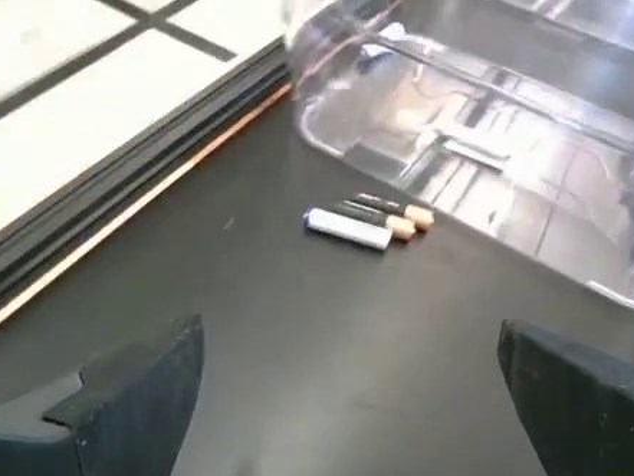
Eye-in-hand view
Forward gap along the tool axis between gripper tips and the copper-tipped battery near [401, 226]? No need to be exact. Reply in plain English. The approach depth from the fingertips to the copper-tipped battery near [401, 226] is about 5 in.
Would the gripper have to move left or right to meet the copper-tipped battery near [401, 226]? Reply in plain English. The copper-tipped battery near [401, 226] lies to the gripper's right.
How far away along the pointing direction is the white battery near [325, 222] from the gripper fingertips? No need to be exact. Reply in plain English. Along the gripper's pointing direction, the white battery near [325, 222] lies ahead of the fingertips by 5 in.
